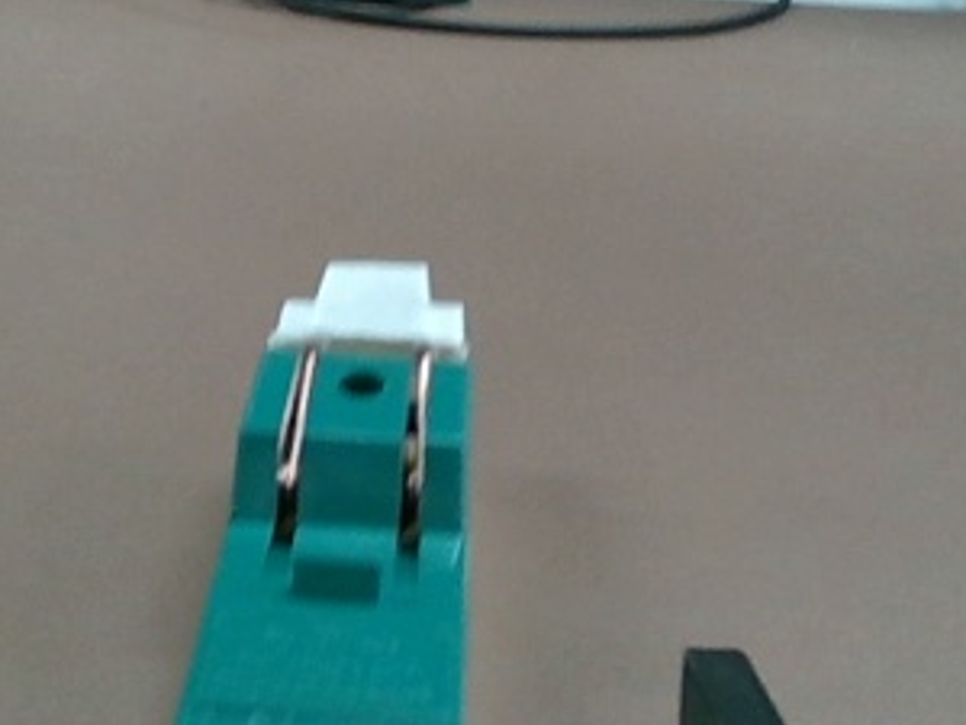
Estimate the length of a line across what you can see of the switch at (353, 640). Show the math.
Actual size ~ 4.2 cm
Opposite edges: (198, 636), (466, 644)
Size in pixels = sqrt((466 - 198)**2 + (644 - 636)**2) = 268 px
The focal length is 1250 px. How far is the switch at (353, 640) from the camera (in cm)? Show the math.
Distance from the camera = focal length * actual size / size in pixels = 1250 * 4.2 / 268 = 19.6 cm
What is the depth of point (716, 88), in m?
0.51
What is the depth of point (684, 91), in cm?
50.9
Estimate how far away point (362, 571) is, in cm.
20.6
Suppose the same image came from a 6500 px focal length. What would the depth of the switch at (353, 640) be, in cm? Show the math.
Distance from the camera = focal length * actual size / size in pixels = 6500 * 4.2 / 268 = 101.9 cm
